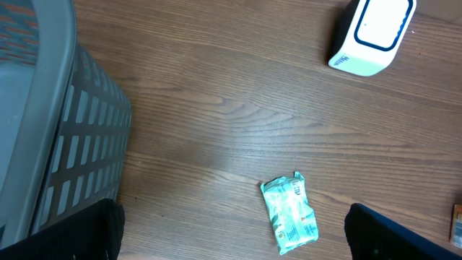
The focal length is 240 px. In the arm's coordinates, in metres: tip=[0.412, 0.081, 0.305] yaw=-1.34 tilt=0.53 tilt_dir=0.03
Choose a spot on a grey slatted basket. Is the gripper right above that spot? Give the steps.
Grey slatted basket: at (52, 68)
Spot straight below the gripper: (210, 160)
Error right in the picture ≈ -0.099 m
Error up in the picture ≈ 0.070 m
Picture right, in the arm's axes = (cos(yaw), sin(yaw)) = (cos(-1.34), sin(-1.34)) = (0.229, -0.973)
Picture up, in the arm's axes = (-sin(yaw), cos(yaw)) = (0.973, 0.229)
Move = error right × picture right + error up × picture up = -0.099 × (0.229, -0.973) + 0.070 × (0.973, 0.229) = (0.045, 0.112) m
New position = tip + move = (0.412, 0.081) + (0.045, 0.112) = (0.457, 0.193) m
Length of the move = √(0.045² + 0.112²) = 0.121 m
Lined up (within 0.02 m)? 0.121 ≥ 0.02, so no
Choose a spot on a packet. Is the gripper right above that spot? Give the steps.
Packet: at (291, 212)
Spot straight below the gripper: (210, 160)
Error right in the picture ≈ 0.133 m
Error up in the picture ≈ -0.083 m
Picture right, in the arm's axes = (cos(yaw), sin(yaw)) = (cos(-1.34), sin(-1.34)) = (0.229, -0.973)
Picture up, in the arm's axes = (-sin(yaw), cos(yaw)) = (0.973, 0.229)
Move = error right × picture right + error up × picture up = 0.133 × (0.229, -0.973) + (-0.083) × (0.973, 0.229) = (-0.050, -0.148) m
New position = tip + move = (0.412, 0.081) + (-0.050, -0.148) = (0.362, -0.067) m
Length of the move = √((-0.050)² + (-0.148)²) = 0.156 m
Lined up (within 0.02 m)? 0.156 ≥ 0.02, so no
